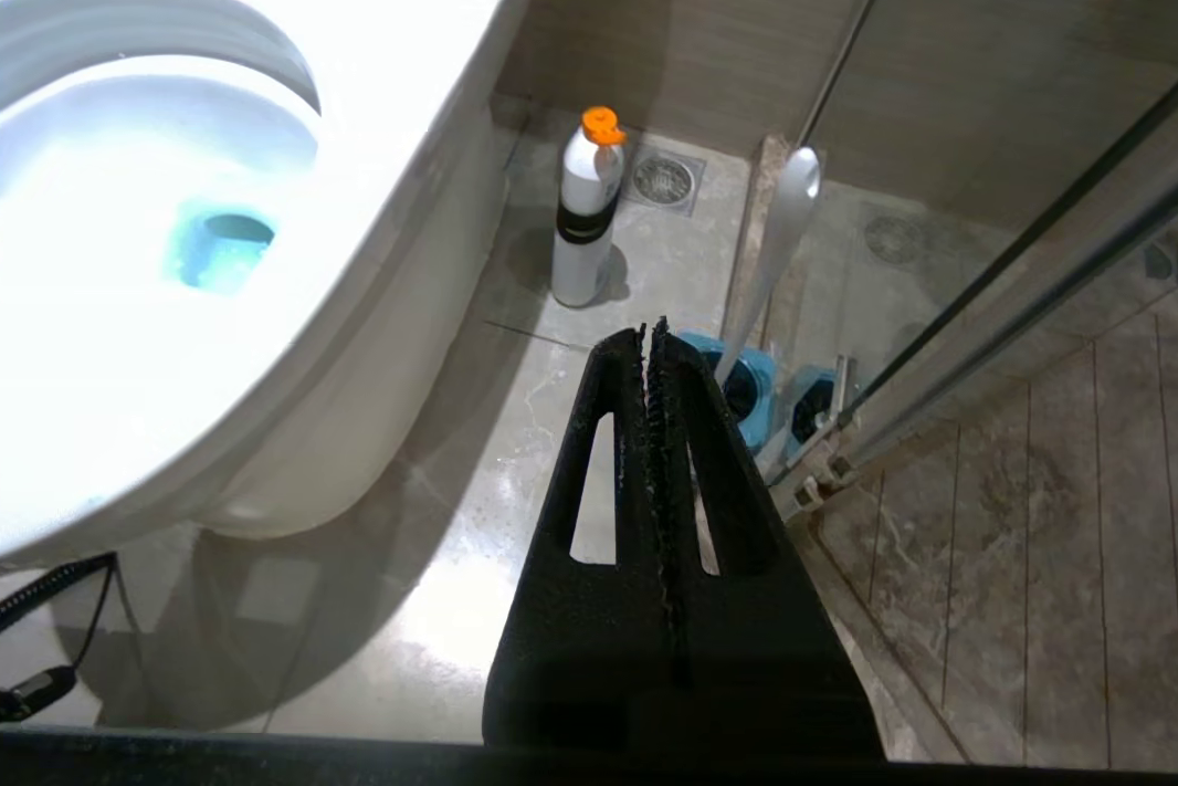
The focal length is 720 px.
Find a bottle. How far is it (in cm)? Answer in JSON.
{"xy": [591, 181], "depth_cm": 67.6}
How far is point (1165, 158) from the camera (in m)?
0.216
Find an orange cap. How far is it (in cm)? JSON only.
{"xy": [606, 135], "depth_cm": 63.8}
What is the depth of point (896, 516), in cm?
76.6
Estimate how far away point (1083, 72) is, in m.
0.748
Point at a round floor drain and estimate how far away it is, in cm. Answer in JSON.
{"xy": [891, 234], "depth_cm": 93.6}
